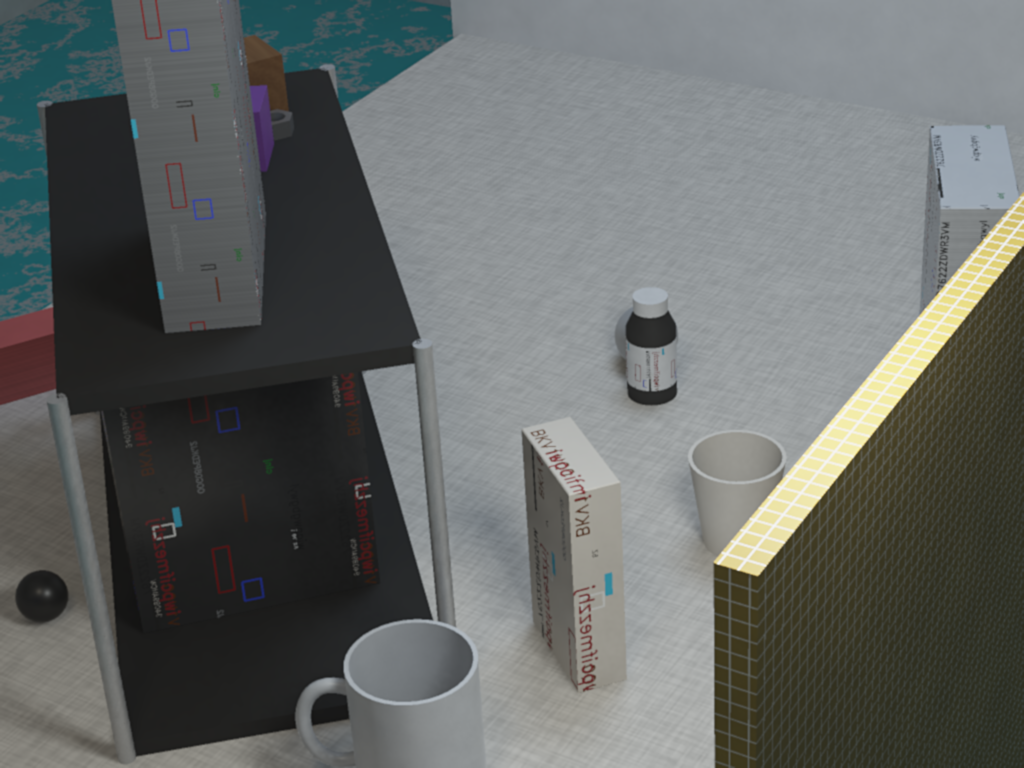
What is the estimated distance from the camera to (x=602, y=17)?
244.5 cm

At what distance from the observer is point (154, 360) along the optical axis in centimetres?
133.7

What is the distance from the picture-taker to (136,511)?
1499 mm

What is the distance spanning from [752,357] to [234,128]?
27.86 inches

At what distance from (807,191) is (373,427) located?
605 mm

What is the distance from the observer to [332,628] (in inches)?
60.90

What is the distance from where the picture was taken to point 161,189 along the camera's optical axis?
4.304ft

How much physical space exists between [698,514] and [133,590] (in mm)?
438

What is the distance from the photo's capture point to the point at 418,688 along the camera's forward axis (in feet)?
4.671

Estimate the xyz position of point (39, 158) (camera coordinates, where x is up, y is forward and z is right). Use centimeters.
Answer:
(46.1, 428.0, -96.5)

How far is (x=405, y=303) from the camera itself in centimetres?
138.3

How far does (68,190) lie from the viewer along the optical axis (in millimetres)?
1558

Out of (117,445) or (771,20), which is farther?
(771,20)

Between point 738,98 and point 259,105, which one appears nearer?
point 259,105

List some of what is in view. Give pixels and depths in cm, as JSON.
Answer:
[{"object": "cup", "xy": [732, 481], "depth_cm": 164.2}, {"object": "box", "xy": [575, 553], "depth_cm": 142.6}]

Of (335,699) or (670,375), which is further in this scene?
(670,375)

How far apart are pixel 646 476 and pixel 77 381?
1.837 ft

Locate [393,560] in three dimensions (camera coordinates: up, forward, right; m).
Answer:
(-0.136, 1.615, -0.091)
